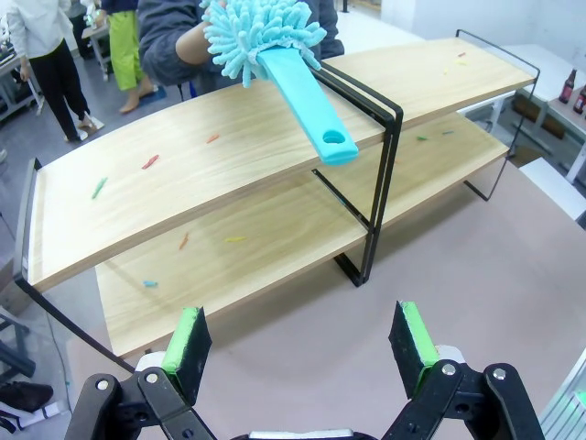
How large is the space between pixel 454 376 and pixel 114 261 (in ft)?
1.65

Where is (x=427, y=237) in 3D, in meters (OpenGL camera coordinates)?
(0.283, -0.027, -0.666)

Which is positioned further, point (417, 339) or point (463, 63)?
point (463, 63)

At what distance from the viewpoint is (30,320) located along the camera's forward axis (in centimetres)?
145.7

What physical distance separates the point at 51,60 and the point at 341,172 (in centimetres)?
277.6

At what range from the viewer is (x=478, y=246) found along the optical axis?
644 mm

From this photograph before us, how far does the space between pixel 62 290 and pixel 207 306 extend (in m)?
1.78

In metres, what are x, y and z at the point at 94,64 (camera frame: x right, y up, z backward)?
(-2.982, 2.404, -3.952)

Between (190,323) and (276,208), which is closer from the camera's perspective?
(190,323)

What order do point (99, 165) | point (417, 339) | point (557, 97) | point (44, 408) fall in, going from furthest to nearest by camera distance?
1. point (557, 97)
2. point (44, 408)
3. point (99, 165)
4. point (417, 339)

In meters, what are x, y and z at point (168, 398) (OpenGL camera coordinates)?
(-0.035, -0.049, -0.080)

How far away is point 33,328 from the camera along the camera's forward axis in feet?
4.69

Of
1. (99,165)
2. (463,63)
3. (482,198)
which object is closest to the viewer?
(99,165)

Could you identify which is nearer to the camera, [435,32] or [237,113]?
[237,113]

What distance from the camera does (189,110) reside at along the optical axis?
1.279 ft

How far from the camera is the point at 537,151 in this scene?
83.63 inches

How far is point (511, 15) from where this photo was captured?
67.51 inches

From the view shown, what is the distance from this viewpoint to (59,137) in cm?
277.2

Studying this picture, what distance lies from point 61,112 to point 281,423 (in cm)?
306.6

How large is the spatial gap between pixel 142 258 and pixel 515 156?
253.9 cm

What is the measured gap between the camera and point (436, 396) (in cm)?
7.9

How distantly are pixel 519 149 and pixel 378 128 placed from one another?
2474 mm

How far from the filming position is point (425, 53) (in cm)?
48.6
